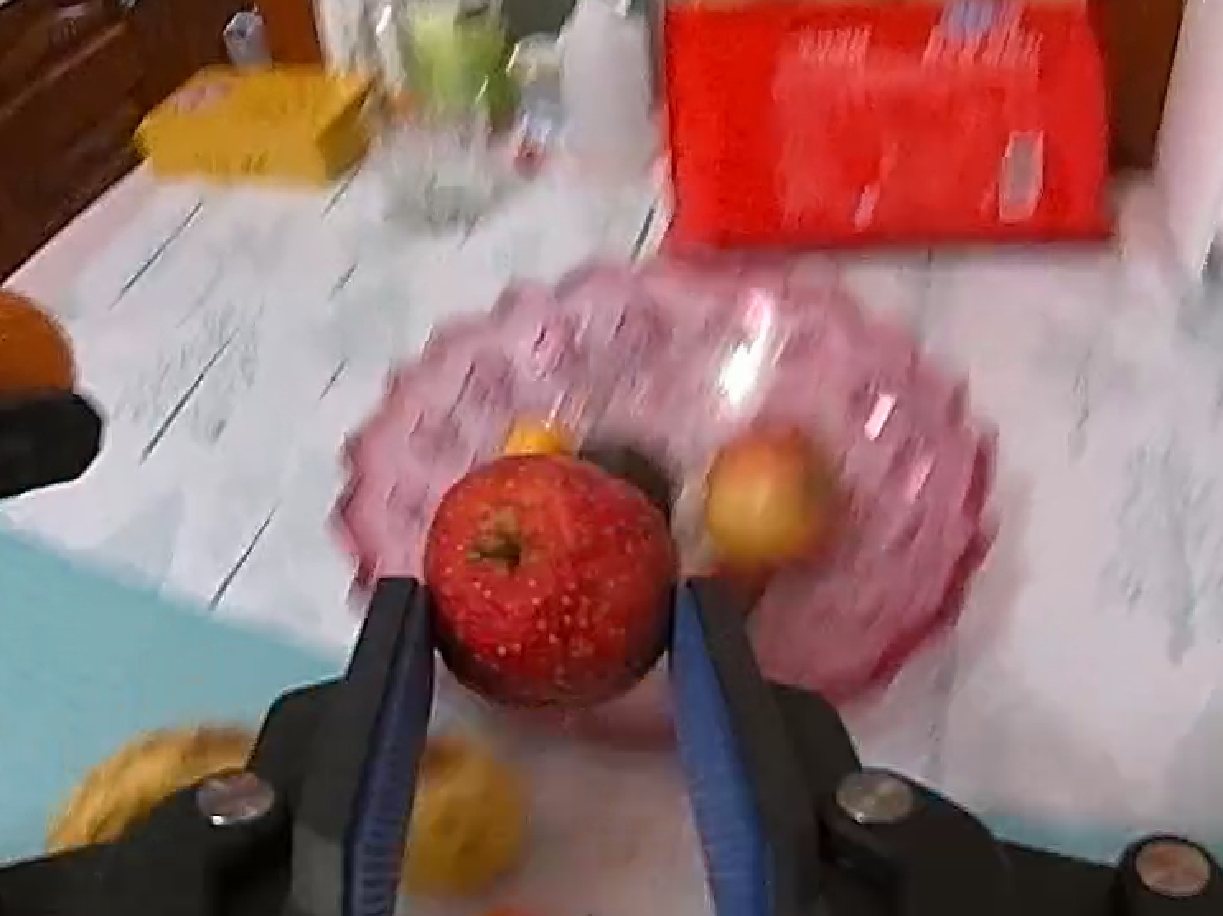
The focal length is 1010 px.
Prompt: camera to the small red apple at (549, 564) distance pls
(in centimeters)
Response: 11.5 centimeters

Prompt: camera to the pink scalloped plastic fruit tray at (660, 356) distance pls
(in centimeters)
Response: 51.4 centimeters

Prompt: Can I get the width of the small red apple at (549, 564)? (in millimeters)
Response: 29 millimeters

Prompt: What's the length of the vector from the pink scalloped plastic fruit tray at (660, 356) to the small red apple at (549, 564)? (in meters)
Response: 0.404 meters

